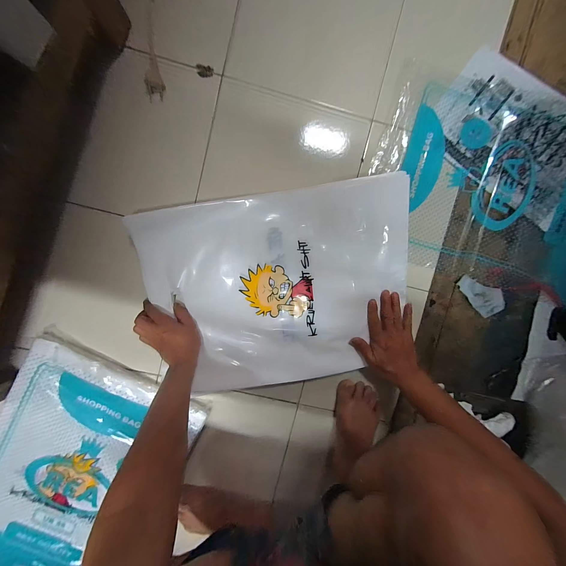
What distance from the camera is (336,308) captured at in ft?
1.52

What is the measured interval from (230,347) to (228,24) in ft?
1.98

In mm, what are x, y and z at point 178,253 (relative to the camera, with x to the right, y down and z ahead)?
(-198, -56, 453)

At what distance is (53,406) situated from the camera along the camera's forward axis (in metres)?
0.46

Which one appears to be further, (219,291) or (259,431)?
(259,431)

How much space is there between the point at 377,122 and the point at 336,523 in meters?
0.66

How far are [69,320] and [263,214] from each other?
45.2 cm

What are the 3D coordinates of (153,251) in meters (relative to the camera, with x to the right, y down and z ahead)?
(-0.241, -0.059, 0.444)

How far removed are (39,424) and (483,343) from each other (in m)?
0.91

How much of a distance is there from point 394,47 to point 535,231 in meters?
0.45

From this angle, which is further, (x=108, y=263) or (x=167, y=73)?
(x=108, y=263)

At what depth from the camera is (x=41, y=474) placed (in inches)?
18.36

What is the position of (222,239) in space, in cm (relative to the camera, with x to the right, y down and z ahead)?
(-11.6, -8.3, 45.5)

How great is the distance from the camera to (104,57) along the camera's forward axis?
1.305 ft

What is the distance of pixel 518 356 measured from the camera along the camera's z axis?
1.665ft

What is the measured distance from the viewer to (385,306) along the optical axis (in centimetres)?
47.3

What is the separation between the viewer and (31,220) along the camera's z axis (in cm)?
42.1

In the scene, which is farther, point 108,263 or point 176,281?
point 108,263

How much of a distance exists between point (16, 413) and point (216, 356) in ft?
1.28

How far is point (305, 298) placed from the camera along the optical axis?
0.45 metres

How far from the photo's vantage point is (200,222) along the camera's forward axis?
446mm
